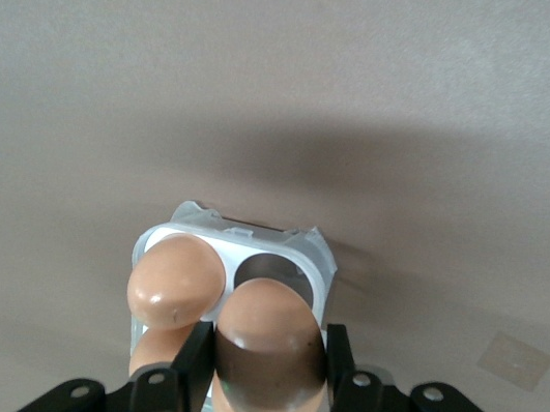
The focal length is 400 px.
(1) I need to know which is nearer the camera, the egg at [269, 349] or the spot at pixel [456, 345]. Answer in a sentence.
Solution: In the comparison between the egg at [269, 349] and the spot at pixel [456, 345], the closer to the camera is the egg at [269, 349].
